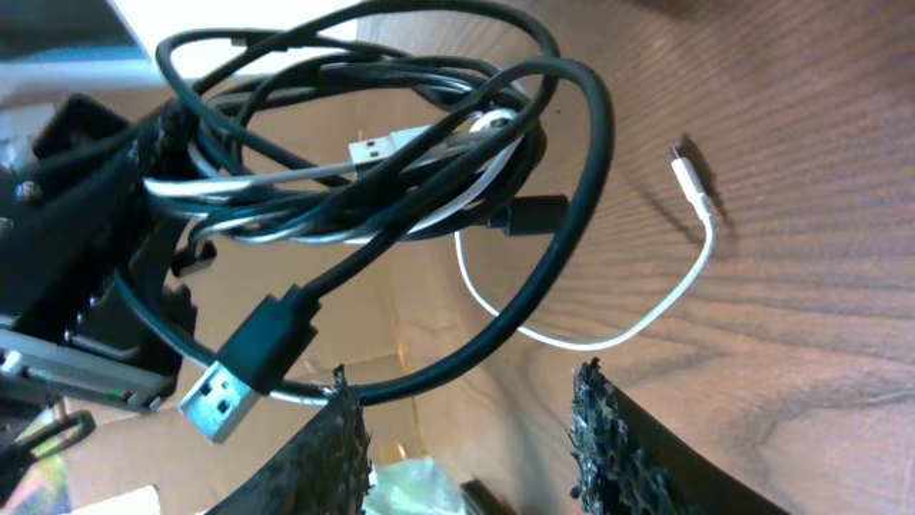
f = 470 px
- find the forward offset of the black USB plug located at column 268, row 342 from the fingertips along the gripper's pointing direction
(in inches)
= 0.4
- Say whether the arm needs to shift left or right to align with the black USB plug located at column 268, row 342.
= left
